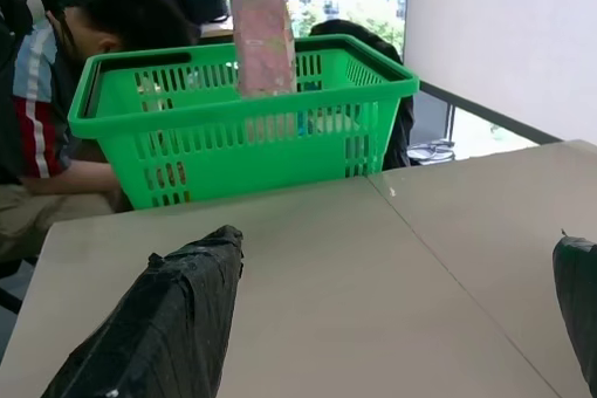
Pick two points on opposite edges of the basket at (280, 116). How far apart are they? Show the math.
Physical size ≈ 37.7 cm
Edges: (78, 136), (397, 105)
Size in the image = √((397 - 78)² + (136 - 105)²) = 321 px
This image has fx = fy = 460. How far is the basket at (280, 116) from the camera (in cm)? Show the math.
Depth = focal length × physical size / size in the image = 460 × 37.7 / 321 = 54.0 cm
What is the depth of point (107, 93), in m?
0.695
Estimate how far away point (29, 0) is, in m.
0.311
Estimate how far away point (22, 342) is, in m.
0.363
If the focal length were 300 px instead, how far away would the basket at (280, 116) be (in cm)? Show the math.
Depth = focal length × physical size / size in the image = 300 × 37.7 / 321 = 35.2 cm
